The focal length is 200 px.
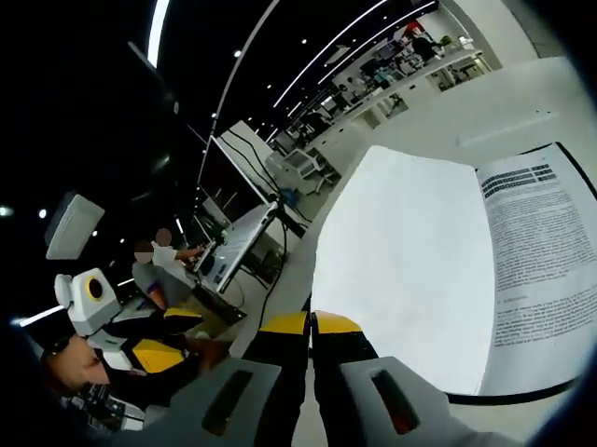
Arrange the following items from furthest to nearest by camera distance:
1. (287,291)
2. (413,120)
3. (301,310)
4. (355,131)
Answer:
1. (355,131)
2. (413,120)
3. (287,291)
4. (301,310)

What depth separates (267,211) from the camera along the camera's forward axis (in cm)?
47.7

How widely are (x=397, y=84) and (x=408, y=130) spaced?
7.518 ft

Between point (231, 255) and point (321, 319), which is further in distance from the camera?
point (231, 255)

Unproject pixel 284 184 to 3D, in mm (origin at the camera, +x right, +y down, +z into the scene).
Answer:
(-447, -849, 3832)

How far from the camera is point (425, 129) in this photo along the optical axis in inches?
18.41

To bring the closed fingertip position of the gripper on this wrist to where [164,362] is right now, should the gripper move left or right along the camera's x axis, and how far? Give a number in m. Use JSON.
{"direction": "left", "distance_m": 0.116}

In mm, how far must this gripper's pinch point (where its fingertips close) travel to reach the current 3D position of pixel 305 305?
227

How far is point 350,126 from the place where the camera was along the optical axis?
7.379 feet

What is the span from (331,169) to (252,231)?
2.951 metres

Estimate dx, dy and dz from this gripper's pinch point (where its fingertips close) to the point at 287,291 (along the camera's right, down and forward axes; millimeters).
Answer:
(-46, 80, 296)

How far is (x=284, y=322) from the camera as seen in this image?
0.094 meters

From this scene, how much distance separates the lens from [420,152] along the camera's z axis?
41.0 cm

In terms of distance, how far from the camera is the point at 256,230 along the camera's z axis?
1.504ft

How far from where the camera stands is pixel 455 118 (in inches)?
14.53

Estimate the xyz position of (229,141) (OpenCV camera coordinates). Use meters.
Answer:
(-1.766, -1.973, 3.932)

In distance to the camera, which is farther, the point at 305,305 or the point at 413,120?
the point at 413,120

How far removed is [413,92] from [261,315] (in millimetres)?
2374

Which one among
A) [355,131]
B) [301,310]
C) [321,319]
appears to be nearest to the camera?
[321,319]

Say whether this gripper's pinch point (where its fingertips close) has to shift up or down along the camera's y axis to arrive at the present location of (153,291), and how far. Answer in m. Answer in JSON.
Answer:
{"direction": "down", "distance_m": 0.412}

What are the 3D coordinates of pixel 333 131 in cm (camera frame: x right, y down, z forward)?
(38.4, -137.0, 256.2)

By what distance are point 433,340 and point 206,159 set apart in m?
0.637

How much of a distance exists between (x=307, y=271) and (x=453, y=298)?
315mm

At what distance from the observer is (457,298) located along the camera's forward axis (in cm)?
14.0

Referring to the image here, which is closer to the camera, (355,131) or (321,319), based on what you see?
(321,319)

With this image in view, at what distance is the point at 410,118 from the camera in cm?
63.4

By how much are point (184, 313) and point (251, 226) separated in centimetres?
33.8
